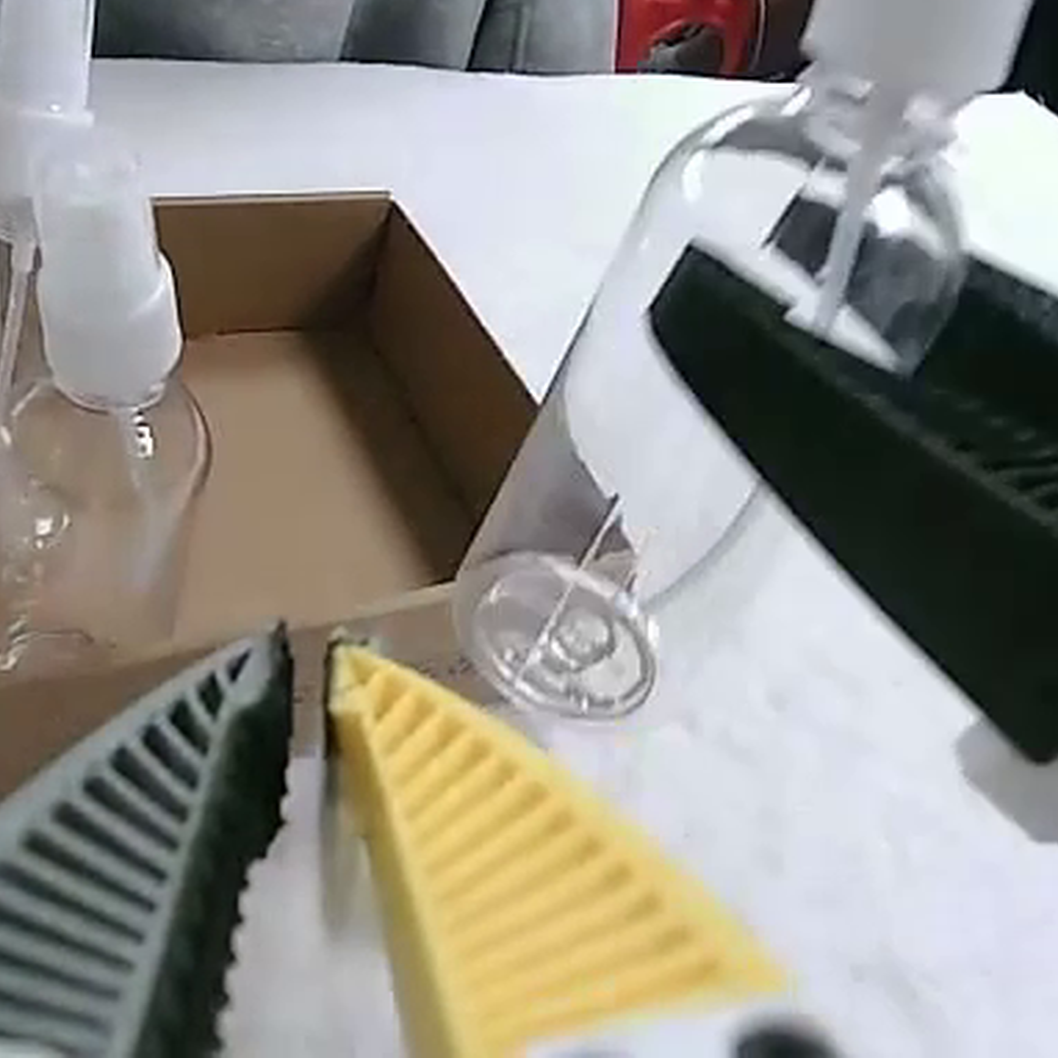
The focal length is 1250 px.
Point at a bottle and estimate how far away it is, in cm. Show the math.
Position in the image: (624, 533)
Endpoints: (683, 144), (952, 304)
Size in the image = √((952 − 683)² + (304 − 144)²) = 313 px
Actual size ≈ 3.9 cm
Distance from the camera = focal length × actual size ÷ size in the image = 1250 × 3.9 ÷ 313 = 15.6 cm
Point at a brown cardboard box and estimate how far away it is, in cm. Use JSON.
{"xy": [372, 414], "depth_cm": 37.4}
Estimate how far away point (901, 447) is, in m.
0.13
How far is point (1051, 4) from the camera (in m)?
1.33
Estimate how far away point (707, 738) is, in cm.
32.2
